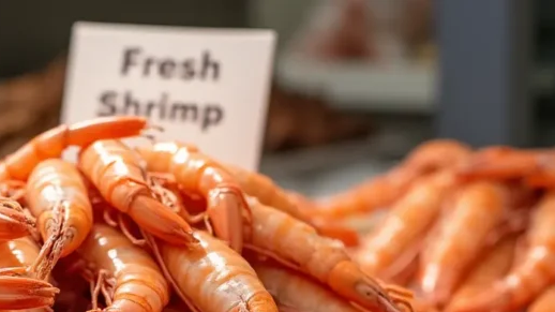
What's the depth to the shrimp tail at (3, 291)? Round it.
about 0.61 meters
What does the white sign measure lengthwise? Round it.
about 0.10 meters
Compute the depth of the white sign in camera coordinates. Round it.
about 0.84 meters
